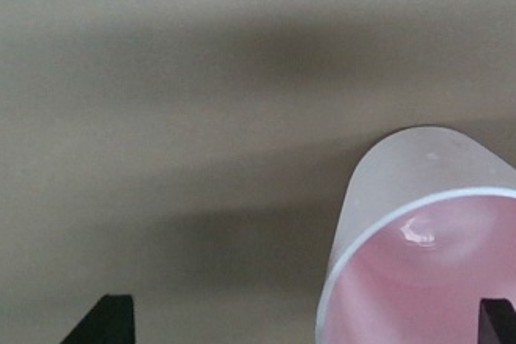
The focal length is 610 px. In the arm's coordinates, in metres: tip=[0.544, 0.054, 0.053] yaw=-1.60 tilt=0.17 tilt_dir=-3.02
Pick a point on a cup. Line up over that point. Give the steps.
Cup: pixel (436, 219)
Where the gripper would land: (308, 313)
Gap right in the image ≈ 0.045 m
Gap up in the image ≈ -0.003 m
Image right, in the arm's axes = (cos(yaw), sin(yaw)) = (cos(-1.60), sin(-1.60)) = (-0.029, -1.000)
Image up, in the arm's axes = (-sin(yaw), cos(yaw)) = (1.000, -0.029)
Move = gap right × image right + gap up × image up = 0.045 × (-0.029, -1.000) + (-0.003) × (1.000, -0.029) = (-0.004, -0.045) m
Target = tip + move = (0.544, 0.054) + (-0.004, -0.045) = (0.540, 0.009) m
Length of the move = √((-0.004)² + (-0.045)²) = 0.045 m
Lined up already (within 0.02 m)? 0.045 ≥ 0.02, so no
